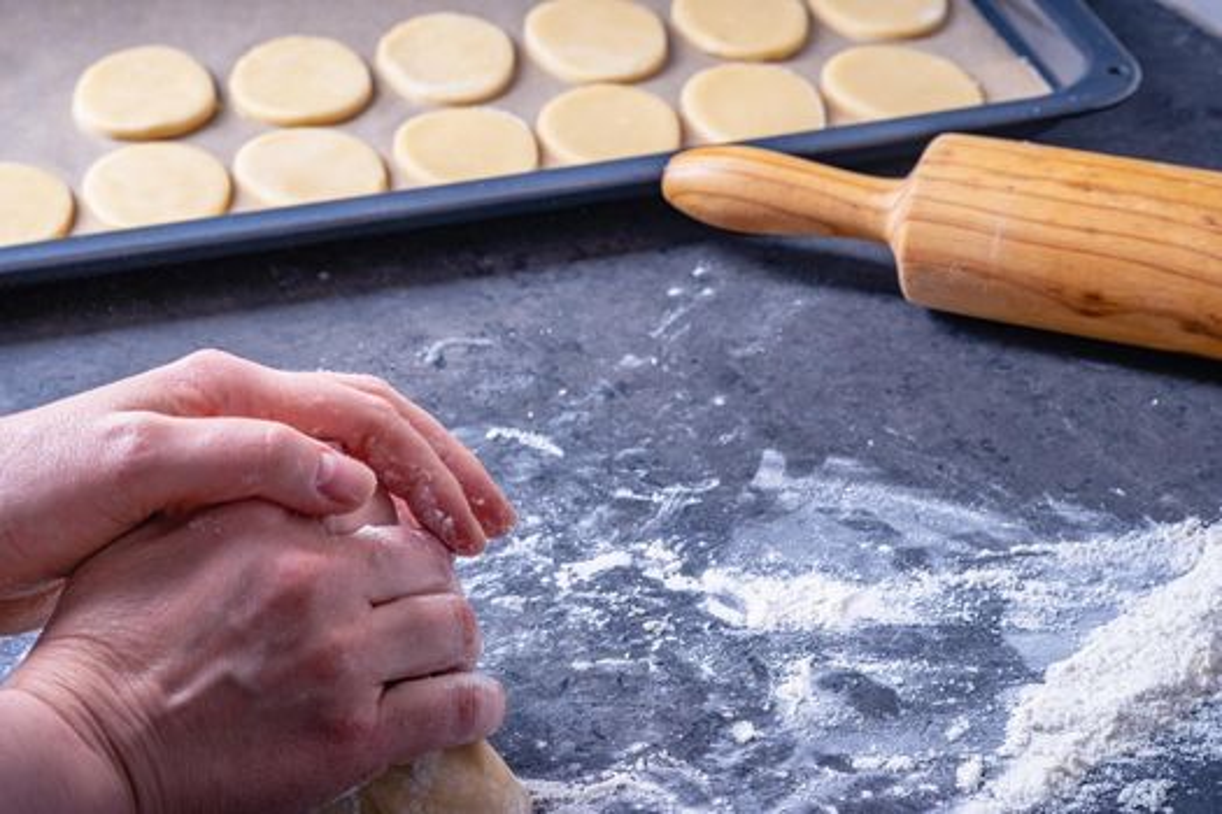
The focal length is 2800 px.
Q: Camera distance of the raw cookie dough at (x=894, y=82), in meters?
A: 1.111 meters
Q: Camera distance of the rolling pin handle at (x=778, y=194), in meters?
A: 0.979 meters
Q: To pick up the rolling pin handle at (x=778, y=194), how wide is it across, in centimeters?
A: 2.7 centimeters
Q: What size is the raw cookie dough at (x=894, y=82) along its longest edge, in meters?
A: 0.062 meters
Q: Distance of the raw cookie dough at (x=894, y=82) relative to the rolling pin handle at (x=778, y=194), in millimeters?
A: 152 millimeters
